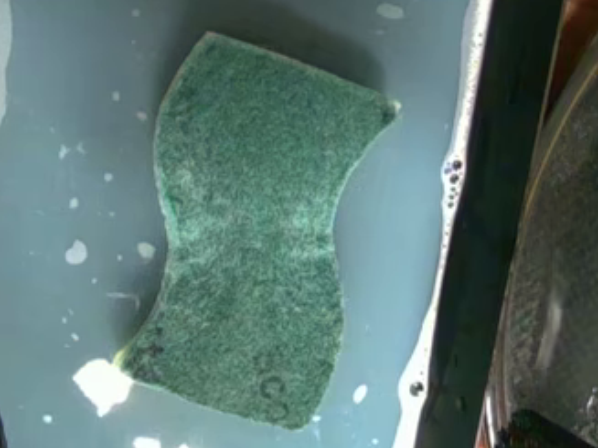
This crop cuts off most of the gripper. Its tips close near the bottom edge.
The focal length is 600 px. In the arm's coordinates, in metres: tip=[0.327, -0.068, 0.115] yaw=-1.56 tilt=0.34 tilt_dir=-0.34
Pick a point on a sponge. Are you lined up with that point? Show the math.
Sponge: at (258, 229)
Spot straight below the gripper: (212, 293)
Offset right in the picture ≈ 0.014 m
Offset up in the picture ≈ 0.021 m
Picture right, in the arm's axes = (cos(yaw), sin(yaw)) = (cos(-1.56), sin(-1.56)) = (0.011, -1.000)
Picture up, in the arm's axes = (-sin(yaw), cos(yaw)) = (1.000, 0.011)
Move = offset right × picture right + offset up × picture up = 0.014 × (0.011, -1.000) + 0.021 × (1.000, 0.011) = (0.021, -0.014) m
Target = tip + move = (0.327, -0.068) + (0.021, -0.014) = (0.348, -0.082) m
Length of the move = √(0.021² + (-0.014)²) = 0.025 m
Lined up (within 0.02 m)? 0.025 ≥ 0.02, so no
